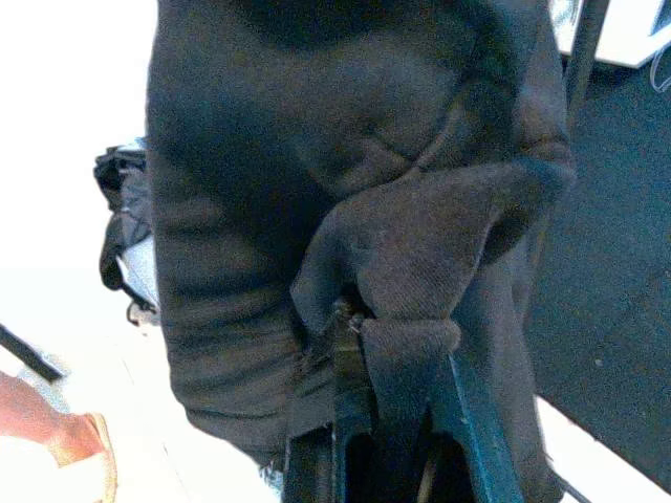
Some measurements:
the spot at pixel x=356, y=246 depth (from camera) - 83 millimetres
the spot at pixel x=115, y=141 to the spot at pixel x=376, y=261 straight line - 846 millimetres
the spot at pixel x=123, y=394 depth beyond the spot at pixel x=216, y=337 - 799 millimetres
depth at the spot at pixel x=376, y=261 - 77 millimetres
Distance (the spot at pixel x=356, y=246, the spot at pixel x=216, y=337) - 65 millimetres
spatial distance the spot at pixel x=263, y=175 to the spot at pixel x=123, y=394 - 1002 millimetres
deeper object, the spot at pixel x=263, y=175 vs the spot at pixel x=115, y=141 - the spot at pixel x=115, y=141
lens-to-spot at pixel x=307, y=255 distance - 104 millimetres
